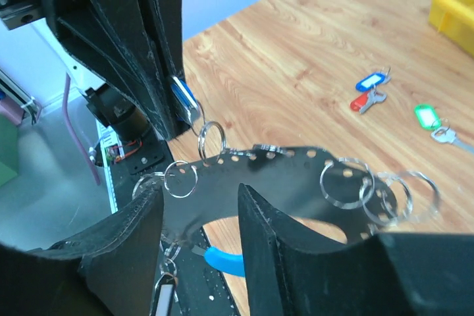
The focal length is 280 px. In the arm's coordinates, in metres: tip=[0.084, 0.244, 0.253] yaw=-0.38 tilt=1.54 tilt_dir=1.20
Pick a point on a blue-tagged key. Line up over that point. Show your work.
Blue-tagged key: pixel (378, 78)
Spot straight below the gripper: (201, 208)
Gap right in the picture: about 0.230 m
Gap up in the picture: about 0.303 m
Picture right, in the arm's axes = (cos(yaw), sin(yaw)) = (cos(-0.38), sin(-0.38)) = (0.929, -0.371)
Picture up, in the arm's axes = (-sin(yaw), cos(yaw)) = (0.371, 0.929)
Move = gap right * picture right + gap up * picture up = 0.230 * (0.929, -0.371) + 0.303 * (0.371, 0.929) = (0.326, 0.196) m
Goal = tip + move = (0.084, 0.244) + (0.326, 0.196) = (0.410, 0.440) m
Length of the move = sqrt(0.326^2 + 0.196^2) = 0.380 m
Lined up before moving (within 0.02 m)? 0.380 >= 0.02, so no
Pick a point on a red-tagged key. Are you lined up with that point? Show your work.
Red-tagged key: pixel (359, 102)
Spot straight below the gripper: (201, 208)
Gap right in the picture: about 0.188 m
Gap up in the picture: about 0.262 m
Picture right, in the arm's axes = (cos(yaw), sin(yaw)) = (cos(-0.38), sin(-0.38)) = (0.929, -0.371)
Picture up, in the arm's axes = (-sin(yaw), cos(yaw)) = (0.371, 0.929)
Move = gap right * picture right + gap up * picture up = 0.188 * (0.929, -0.371) + 0.262 * (0.371, 0.929) = (0.272, 0.174) m
Goal = tip + move = (0.084, 0.244) + (0.272, 0.174) = (0.356, 0.418) m
Length of the move = sqrt(0.272^2 + 0.174^2) = 0.323 m
Lined up (within 0.02 m)? 0.323 >= 0.02, so no
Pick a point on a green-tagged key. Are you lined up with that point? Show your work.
Green-tagged key: pixel (429, 120)
Spot straight below the gripper: (201, 208)
Gap right in the picture: about 0.259 m
Gap up in the picture: about 0.201 m
Picture right, in the arm's axes = (cos(yaw), sin(yaw)) = (cos(-0.38), sin(-0.38)) = (0.929, -0.371)
Picture up, in the arm's axes = (-sin(yaw), cos(yaw)) = (0.371, 0.929)
Move = gap right * picture right + gap up * picture up = 0.259 * (0.929, -0.371) + 0.201 * (0.371, 0.929) = (0.315, 0.091) m
Goal = tip + move = (0.084, 0.244) + (0.315, 0.091) = (0.399, 0.335) m
Length of the move = sqrt(0.315^2 + 0.091^2) = 0.328 m
Lined up (within 0.02 m)? 0.328 >= 0.02, so no
